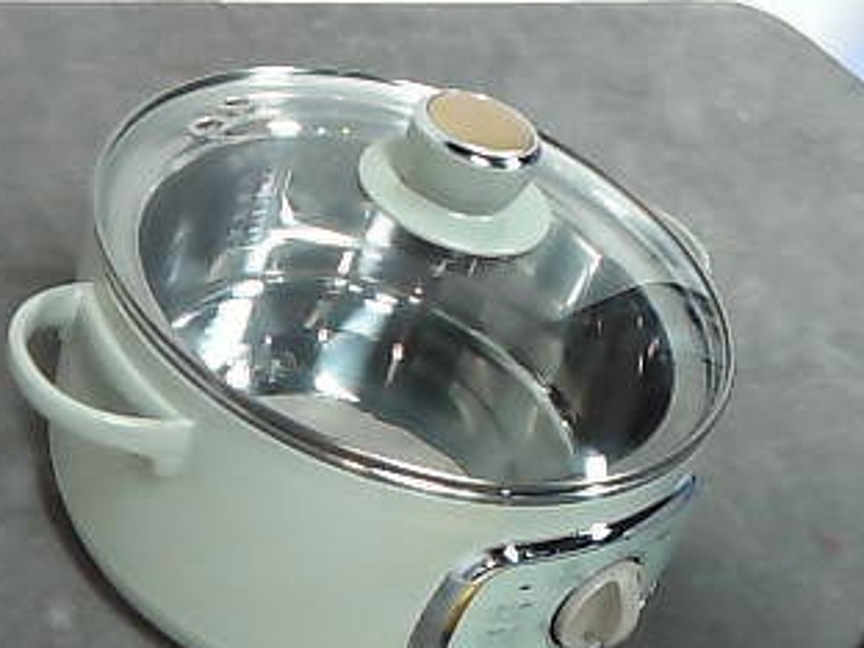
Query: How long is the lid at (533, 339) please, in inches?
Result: 9.4 inches
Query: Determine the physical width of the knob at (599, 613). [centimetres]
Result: 3.5 centimetres
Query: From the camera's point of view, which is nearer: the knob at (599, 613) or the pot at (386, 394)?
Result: The knob
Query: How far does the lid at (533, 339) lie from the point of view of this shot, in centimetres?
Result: 55.5 centimetres
